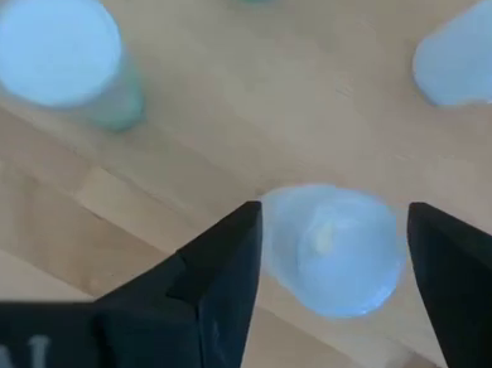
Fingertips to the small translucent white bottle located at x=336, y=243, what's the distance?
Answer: 0.3 in
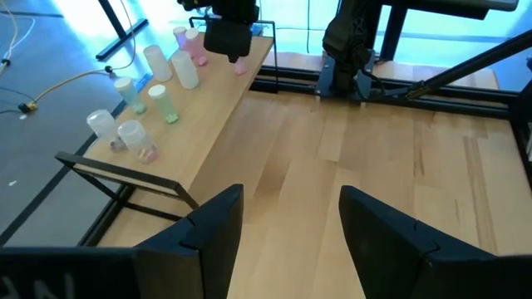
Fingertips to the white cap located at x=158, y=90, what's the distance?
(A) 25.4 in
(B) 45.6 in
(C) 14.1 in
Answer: (C) 14.1 in
